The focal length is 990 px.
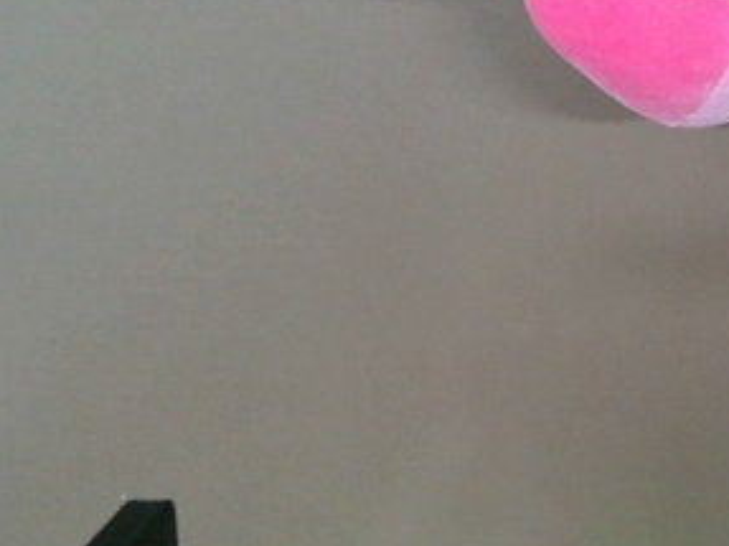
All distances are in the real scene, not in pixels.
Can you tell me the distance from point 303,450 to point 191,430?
3.11 inches

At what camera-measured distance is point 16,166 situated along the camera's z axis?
2.229 ft

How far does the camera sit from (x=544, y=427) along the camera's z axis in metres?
0.662

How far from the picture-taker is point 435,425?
0.679m

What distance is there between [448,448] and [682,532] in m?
0.172

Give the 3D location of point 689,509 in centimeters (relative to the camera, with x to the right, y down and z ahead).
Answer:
(22.2, 16.2, 66.0)

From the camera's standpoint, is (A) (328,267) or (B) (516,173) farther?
(A) (328,267)

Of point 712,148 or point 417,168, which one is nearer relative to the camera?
point 712,148

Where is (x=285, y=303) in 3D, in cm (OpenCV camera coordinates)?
(-5.0, 1.9, 67.2)

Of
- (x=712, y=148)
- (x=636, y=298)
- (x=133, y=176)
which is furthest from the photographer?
(x=133, y=176)

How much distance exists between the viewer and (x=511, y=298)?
0.636 m

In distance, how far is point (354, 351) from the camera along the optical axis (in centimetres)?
67.3

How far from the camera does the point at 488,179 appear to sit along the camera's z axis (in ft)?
2.012

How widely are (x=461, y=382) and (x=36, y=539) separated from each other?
342 mm

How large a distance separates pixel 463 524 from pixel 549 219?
0.231m

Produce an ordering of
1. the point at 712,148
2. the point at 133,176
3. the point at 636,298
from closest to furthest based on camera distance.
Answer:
the point at 712,148
the point at 636,298
the point at 133,176

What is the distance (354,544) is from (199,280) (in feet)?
0.716

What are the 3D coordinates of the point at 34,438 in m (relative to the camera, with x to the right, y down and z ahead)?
(-0.228, 0.114, 0.749)

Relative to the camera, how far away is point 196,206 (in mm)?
662

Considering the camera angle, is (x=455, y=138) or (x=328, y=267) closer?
(x=455, y=138)

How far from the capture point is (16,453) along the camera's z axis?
756 mm

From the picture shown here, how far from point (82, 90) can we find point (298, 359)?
0.222m

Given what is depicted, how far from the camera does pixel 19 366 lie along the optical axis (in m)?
0.731
